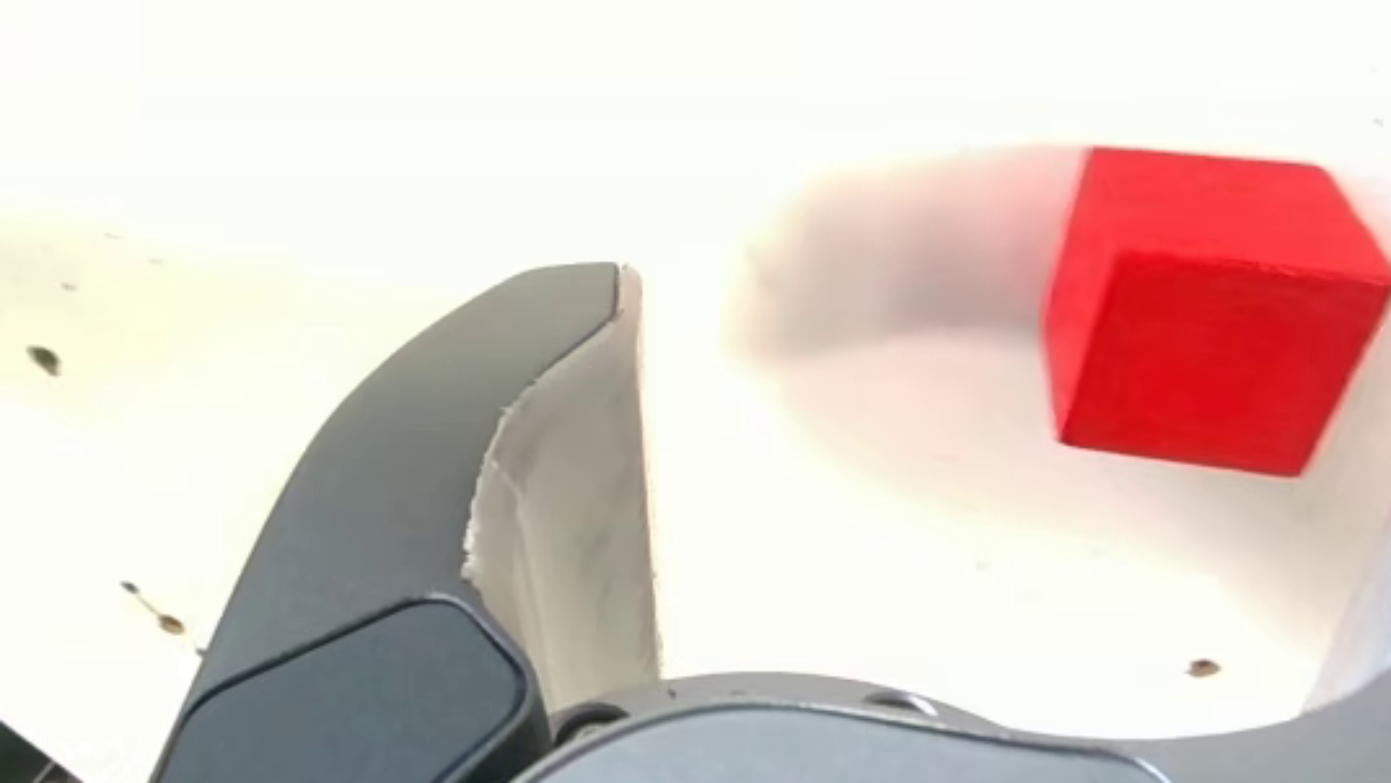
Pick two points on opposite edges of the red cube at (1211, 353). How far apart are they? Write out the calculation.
Actual span ~ 5.4 cm
Endpoints: (1197, 463), (1238, 163)
Span in the image = sqrt((1238 - 1197)**2 + (463 - 163)**2) = 303 px
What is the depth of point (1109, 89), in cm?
18.3
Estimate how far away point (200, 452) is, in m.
0.31
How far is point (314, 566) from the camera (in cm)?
7.8
